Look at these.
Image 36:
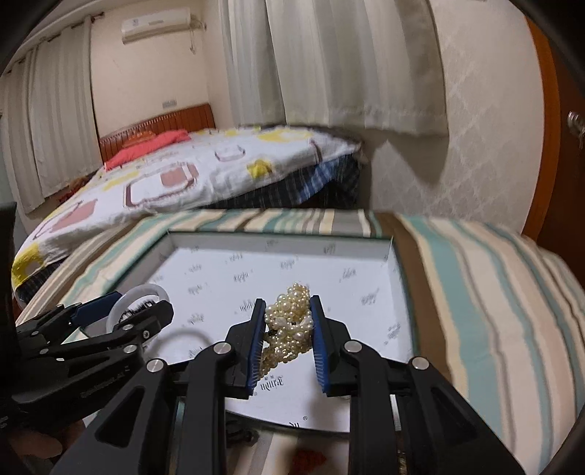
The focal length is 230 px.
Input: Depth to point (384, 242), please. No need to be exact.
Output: 0.25 m.
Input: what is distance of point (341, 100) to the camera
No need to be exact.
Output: It's about 0.70 m away.
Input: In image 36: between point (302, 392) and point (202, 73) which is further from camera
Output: It would be point (202, 73).
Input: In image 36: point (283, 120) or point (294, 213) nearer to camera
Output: Closer: point (294, 213)
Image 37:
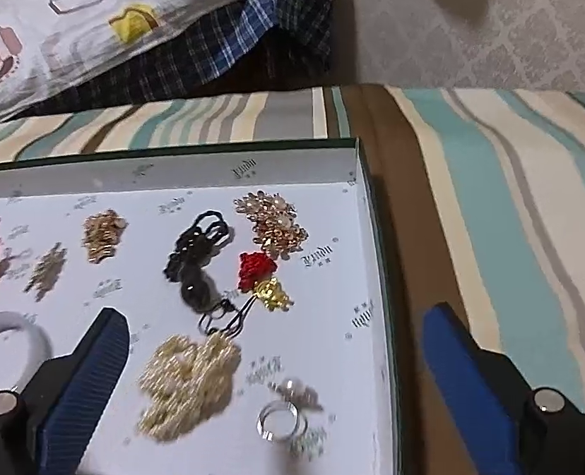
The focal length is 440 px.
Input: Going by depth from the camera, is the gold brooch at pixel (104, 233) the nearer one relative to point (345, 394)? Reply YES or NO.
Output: NO
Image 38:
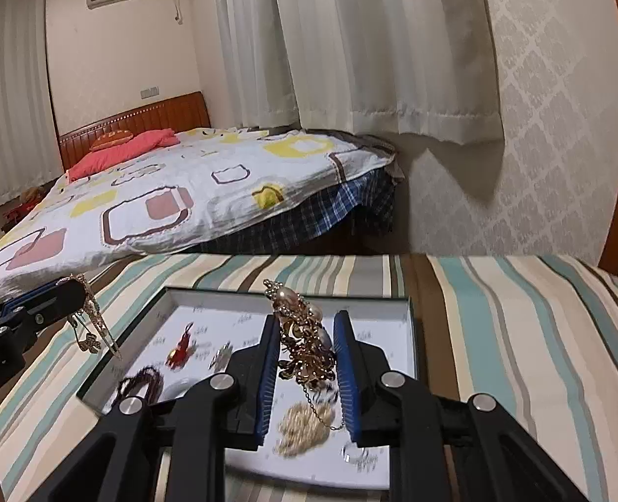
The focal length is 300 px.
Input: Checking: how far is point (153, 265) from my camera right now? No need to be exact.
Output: Roughly 0.55 m from the viewpoint.
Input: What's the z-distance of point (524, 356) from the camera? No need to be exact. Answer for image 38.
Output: It's about 0.25 m away.
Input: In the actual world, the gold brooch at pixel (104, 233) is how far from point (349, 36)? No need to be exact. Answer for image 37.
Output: Roughly 0.85 m in a straight line.
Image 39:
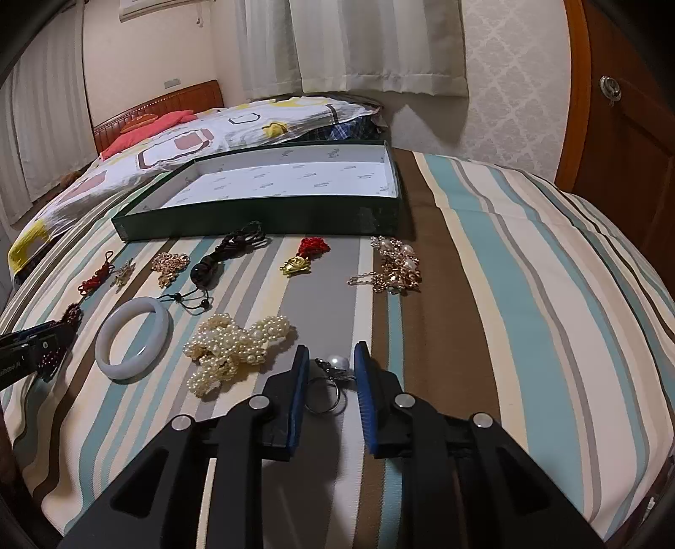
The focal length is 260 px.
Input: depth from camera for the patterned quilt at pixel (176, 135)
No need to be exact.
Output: 0.70 m, roughly.
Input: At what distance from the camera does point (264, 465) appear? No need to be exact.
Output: About 0.09 m.
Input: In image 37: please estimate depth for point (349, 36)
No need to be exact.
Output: 0.93 m or so.
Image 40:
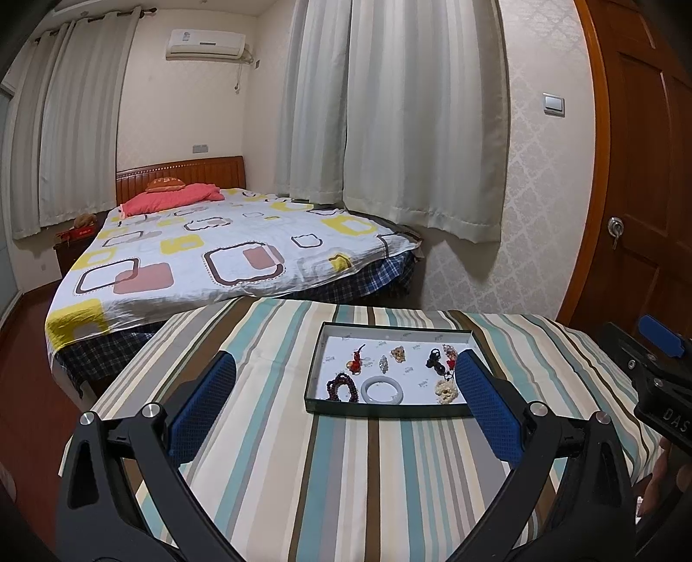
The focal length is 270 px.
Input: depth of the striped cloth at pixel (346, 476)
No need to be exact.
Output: Looks like 0.27 m.
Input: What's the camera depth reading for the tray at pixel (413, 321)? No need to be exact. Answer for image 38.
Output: Close to 0.30 m.
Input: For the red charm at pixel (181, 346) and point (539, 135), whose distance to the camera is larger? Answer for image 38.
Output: Point (539, 135) is deeper.
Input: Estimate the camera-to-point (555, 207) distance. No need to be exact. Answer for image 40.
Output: Somewhere near 0.74 m.
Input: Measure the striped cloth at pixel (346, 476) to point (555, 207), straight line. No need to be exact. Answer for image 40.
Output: ~1.04 m
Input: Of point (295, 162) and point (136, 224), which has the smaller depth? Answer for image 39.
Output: Point (136, 224) is closest.
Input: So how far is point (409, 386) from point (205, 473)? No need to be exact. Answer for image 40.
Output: It comes to 0.36 m.
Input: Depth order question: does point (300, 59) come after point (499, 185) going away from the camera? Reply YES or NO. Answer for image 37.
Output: YES
